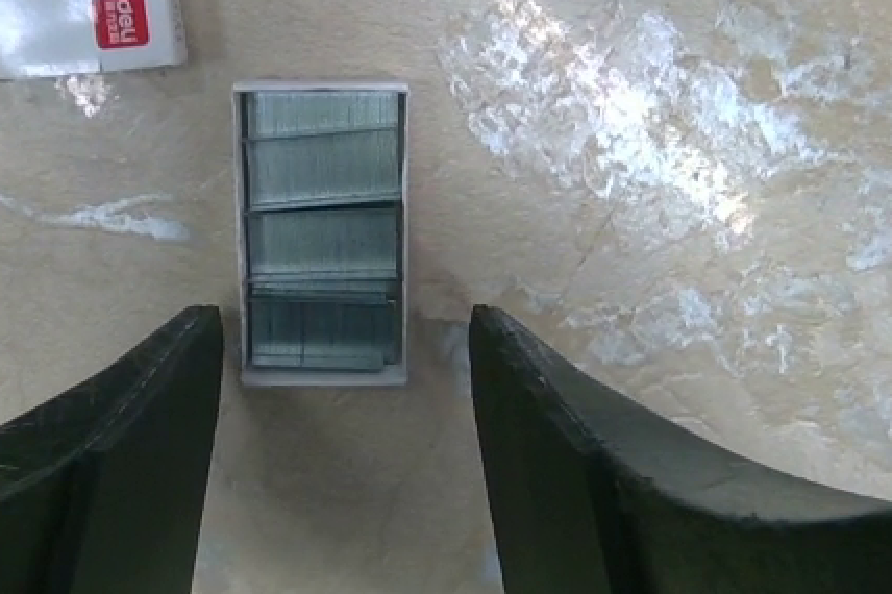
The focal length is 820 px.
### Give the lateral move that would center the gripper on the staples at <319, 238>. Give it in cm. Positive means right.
-0.5

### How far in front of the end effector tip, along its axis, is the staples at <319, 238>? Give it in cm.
1.5

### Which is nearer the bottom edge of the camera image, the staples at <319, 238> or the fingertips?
the fingertips

